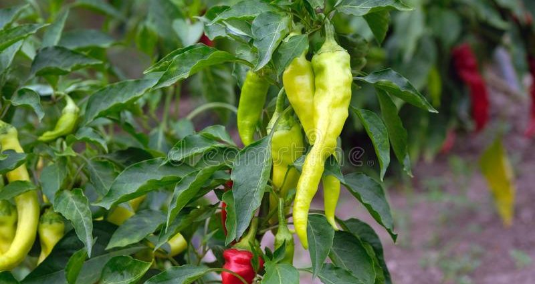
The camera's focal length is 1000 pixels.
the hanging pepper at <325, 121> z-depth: 31.4 inches.
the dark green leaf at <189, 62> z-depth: 32.1 inches.
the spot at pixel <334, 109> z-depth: 31.5 inches.
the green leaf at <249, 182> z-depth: 31.0 inches.
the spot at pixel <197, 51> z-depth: 32.3 inches.
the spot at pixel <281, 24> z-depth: 31.7 inches.
